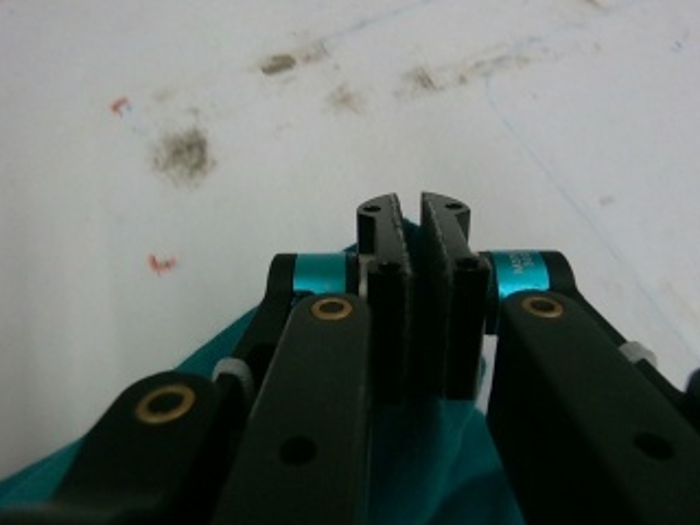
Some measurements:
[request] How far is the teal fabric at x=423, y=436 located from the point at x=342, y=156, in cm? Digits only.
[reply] 12.9
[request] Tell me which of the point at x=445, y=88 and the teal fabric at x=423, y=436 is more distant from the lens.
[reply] point at x=445, y=88
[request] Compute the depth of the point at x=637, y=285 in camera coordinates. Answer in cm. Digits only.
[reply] 15.9
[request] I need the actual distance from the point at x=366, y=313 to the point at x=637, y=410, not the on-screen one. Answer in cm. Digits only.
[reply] 3.9
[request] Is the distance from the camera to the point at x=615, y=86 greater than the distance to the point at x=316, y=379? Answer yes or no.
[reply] Yes
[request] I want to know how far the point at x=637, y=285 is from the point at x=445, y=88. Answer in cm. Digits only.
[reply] 11.6
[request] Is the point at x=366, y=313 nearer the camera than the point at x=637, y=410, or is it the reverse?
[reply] point at x=637, y=410
